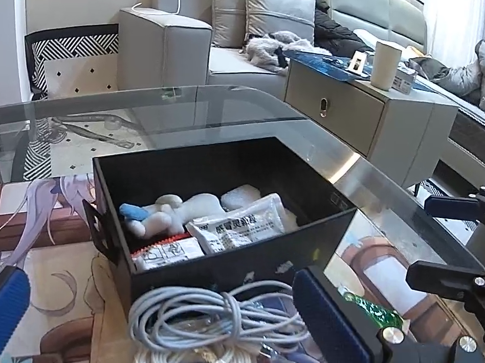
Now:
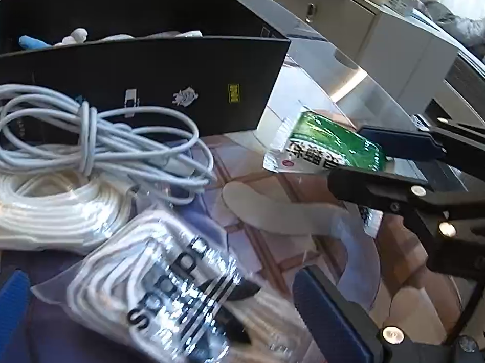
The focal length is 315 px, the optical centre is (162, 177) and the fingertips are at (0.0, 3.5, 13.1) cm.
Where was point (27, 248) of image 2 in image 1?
out of view
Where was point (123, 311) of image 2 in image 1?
out of view
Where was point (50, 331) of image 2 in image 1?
out of view
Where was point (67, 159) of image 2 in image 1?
[216, 338]
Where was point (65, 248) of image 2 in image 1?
out of view
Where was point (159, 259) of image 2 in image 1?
out of view
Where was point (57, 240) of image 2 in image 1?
out of view
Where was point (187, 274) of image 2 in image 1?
out of view
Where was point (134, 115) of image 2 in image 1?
[250, 289]
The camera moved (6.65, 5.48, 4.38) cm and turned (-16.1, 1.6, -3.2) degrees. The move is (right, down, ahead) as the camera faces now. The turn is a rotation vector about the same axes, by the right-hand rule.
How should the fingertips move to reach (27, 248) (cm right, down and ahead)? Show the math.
In image 1: out of view, so can't triangulate
Depth: about 12.8 cm
Right of the camera: about -6.0 cm
Down from the camera: about 3.2 cm
Offset = (right, down, depth) - fingertips = (-6.0, 3.2, 12.8) - (0.0, 3.5, 13.1) = (-6.0, -0.3, -0.3) cm
Between the fingers? no
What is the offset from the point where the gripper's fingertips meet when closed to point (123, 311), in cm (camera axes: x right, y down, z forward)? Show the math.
In image 1: out of view, so can't triangulate
Depth: about 10.0 cm
Right of the camera: about -1.3 cm
Down from the camera: about 4.6 cm
Offset = (right, down, depth) - fingertips = (-1.3, 4.6, 10.0) - (0.0, 3.5, 13.1) = (-1.3, 1.1, -3.1) cm
Between the fingers? maybe
